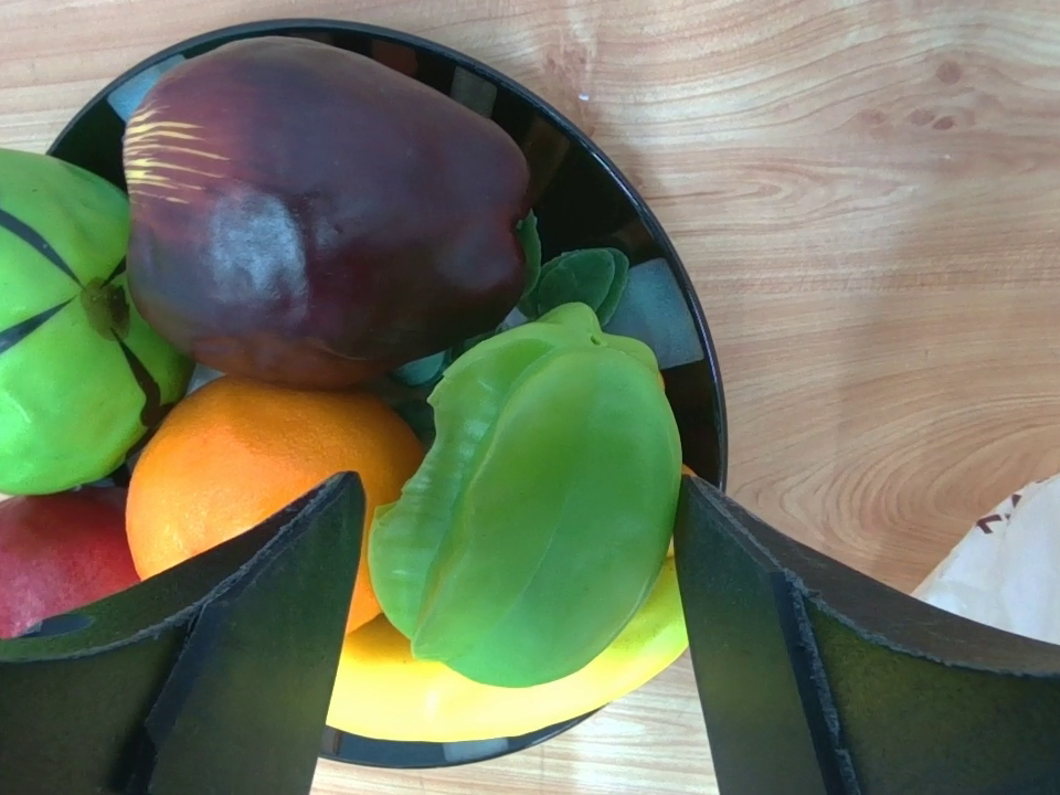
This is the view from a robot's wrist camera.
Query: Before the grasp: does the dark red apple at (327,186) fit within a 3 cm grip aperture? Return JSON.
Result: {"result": false}
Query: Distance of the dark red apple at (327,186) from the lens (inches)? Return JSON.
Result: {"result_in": 4.9}
